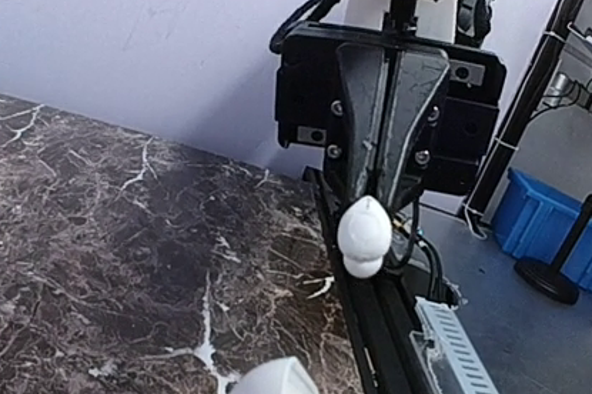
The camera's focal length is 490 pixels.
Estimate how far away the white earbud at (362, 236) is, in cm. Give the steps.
Physical size ≈ 1.5 cm
Opposite edges: (338, 236), (391, 236)
Size in pixels = 391 - 338 = 53 px
Distance from the camera = focal length * physical size / size in pixels = 490 * 1.5 / 53 = 13.9 cm
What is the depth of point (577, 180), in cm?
105.1
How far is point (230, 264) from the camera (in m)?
0.41
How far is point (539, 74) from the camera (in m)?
0.72
